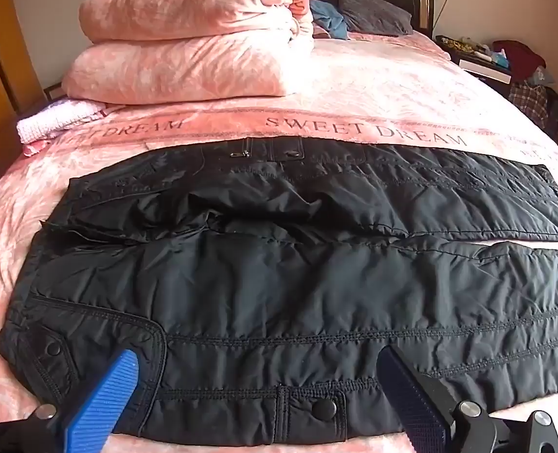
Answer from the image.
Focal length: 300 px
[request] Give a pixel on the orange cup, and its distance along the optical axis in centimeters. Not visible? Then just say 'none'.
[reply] none
[request] From where this photo was taken, how far away is the folded pink duvet at (194, 33)? Not visible? Then just say 'none'.
[reply] 57.5 cm
